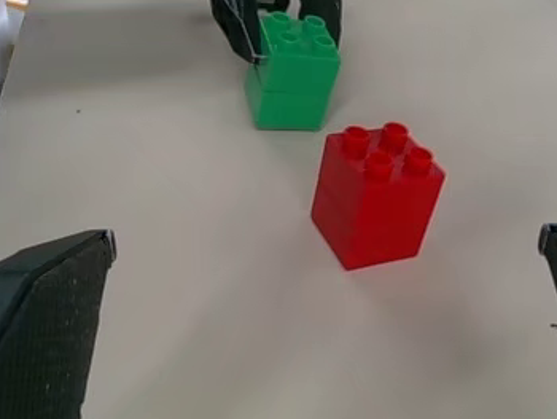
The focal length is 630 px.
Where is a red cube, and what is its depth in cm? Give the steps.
Position in the image: (381, 182)
Edge pixels: (363, 267), (392, 123)
Size in pixels = sqrt((392 - 363)^2 + (267 - 123)^2) = 147 px
Physical size: about 5.1 cm
Depth = focal length * physical size / size in pixels = 630 * 5.1 / 147 = 21.9 cm
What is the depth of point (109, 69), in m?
0.307
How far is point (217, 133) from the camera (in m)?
0.278
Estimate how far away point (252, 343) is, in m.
0.188
